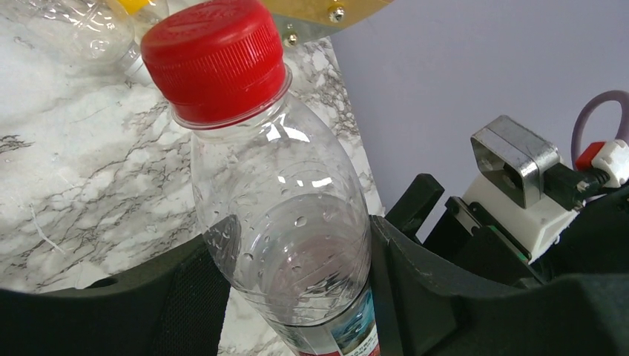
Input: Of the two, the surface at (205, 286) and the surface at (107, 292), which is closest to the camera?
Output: Comparing how far the surface at (205, 286) and the surface at (107, 292) are from the camera, the nearer is the surface at (107, 292).
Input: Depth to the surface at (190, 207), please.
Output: The surface at (190, 207) appears at a camera distance of 35.0 centimeters.
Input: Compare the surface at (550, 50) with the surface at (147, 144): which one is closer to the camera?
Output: Between the surface at (550, 50) and the surface at (147, 144), the one that comes first in depth is the surface at (147, 144).
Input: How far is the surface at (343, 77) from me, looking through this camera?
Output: The surface at (343, 77) sits 72.4 centimeters from the camera.
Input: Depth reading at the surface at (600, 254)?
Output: The camera's distance to the surface at (600, 254) comes out to 20.3 centimeters.
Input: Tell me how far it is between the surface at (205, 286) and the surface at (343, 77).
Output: distance from the surface at (205, 286) to the surface at (343, 77) is roughly 68.2 centimeters
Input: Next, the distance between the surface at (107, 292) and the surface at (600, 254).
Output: The distance from the surface at (107, 292) to the surface at (600, 254) is 26.3 centimeters.
